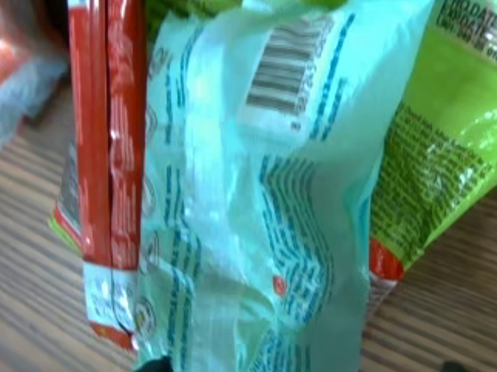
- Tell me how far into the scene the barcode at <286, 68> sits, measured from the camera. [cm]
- 10.4 cm.
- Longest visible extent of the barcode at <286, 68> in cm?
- It's about 2.0 cm long.
